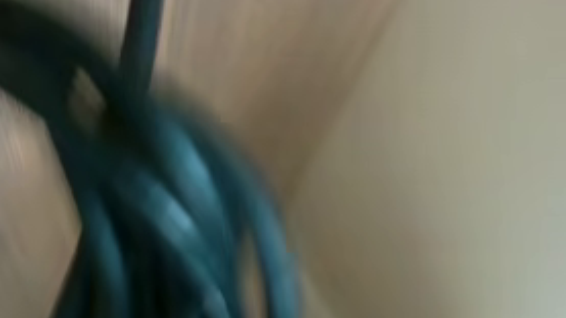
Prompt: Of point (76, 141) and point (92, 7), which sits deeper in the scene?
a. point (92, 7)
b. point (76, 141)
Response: a

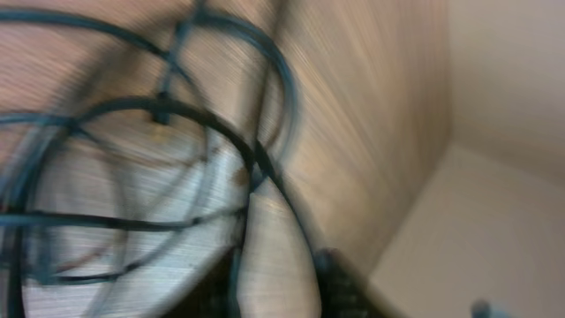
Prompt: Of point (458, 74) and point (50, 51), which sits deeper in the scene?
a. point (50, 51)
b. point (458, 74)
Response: b

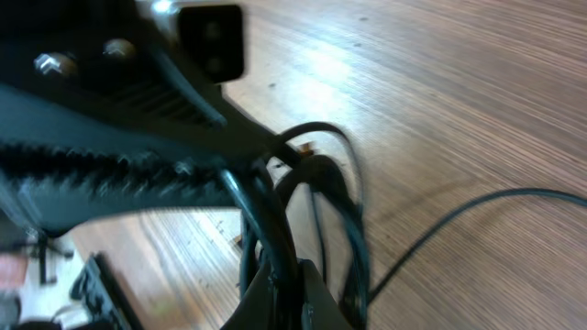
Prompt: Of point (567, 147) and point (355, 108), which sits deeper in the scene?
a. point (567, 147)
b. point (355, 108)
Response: b

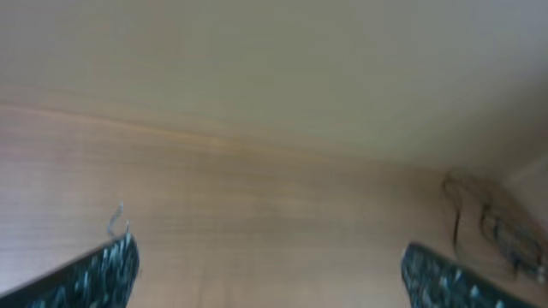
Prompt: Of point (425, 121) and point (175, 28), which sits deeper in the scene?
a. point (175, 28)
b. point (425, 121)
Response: b

